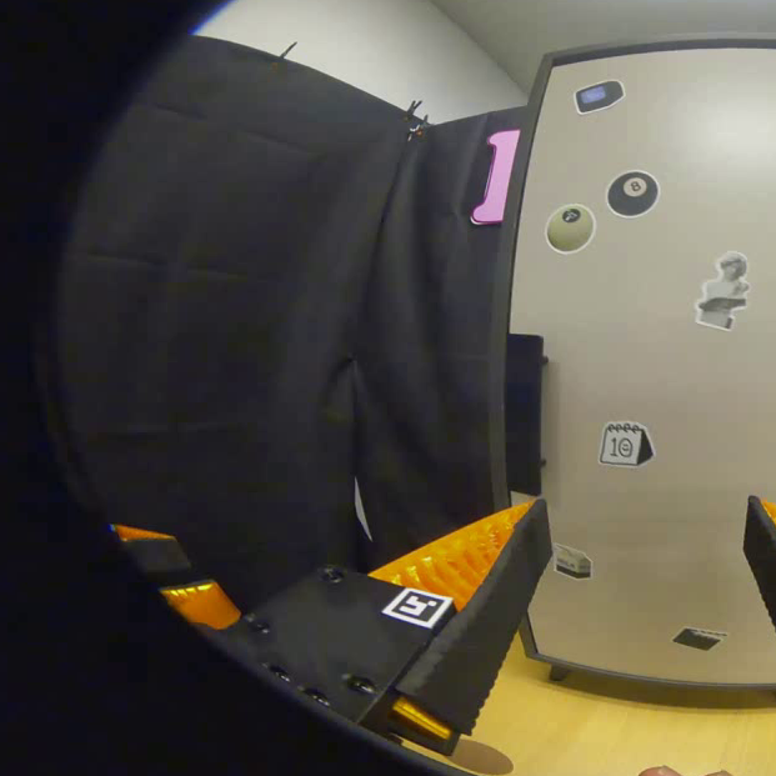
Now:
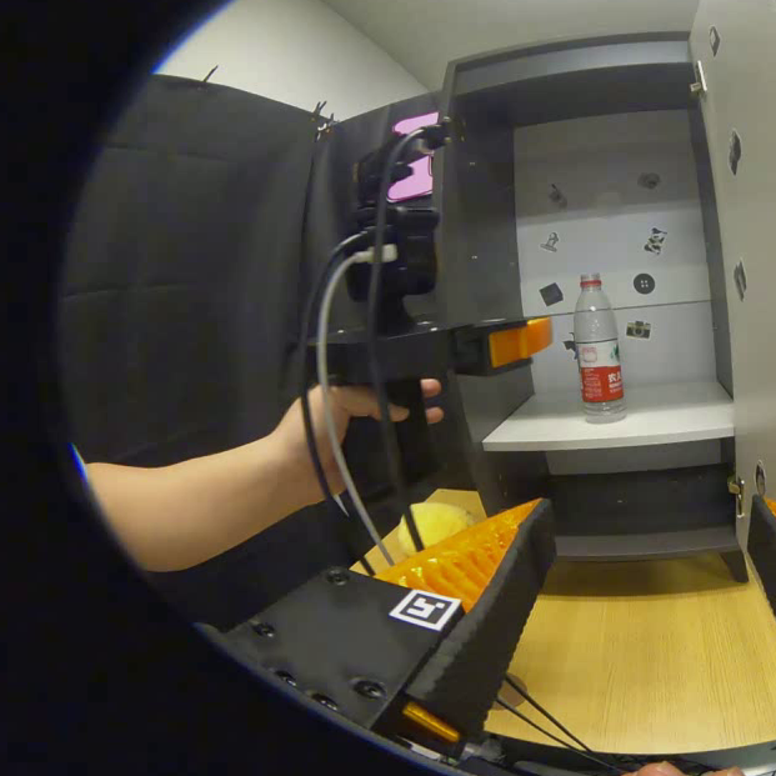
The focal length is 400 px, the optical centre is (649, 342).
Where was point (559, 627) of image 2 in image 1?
hidden
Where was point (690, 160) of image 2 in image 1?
hidden
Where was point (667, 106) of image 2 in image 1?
hidden
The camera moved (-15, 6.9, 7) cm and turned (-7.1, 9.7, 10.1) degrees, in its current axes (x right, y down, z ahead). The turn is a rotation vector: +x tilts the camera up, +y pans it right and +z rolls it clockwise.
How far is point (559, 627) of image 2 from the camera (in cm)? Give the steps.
Match in image 1: hidden, so can't triangulate
Depth by eye ≈ 44.3 cm
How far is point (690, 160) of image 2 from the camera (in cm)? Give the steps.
Match in image 1: hidden, so can't triangulate
Depth by eye ≈ 69.6 cm
